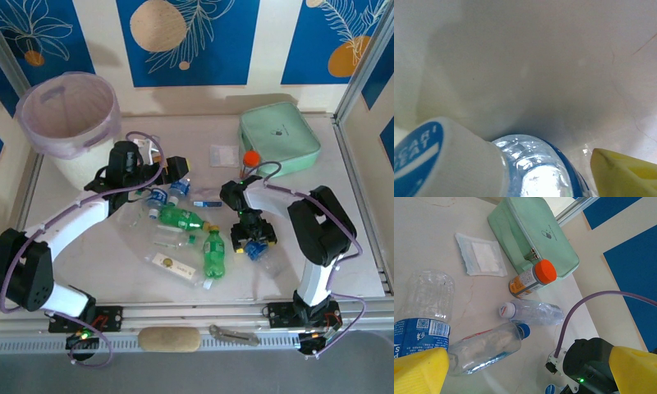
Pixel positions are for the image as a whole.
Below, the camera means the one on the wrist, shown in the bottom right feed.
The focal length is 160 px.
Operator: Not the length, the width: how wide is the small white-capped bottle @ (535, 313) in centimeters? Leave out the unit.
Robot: 5.5
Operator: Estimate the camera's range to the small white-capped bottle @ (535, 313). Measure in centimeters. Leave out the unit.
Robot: 35.2
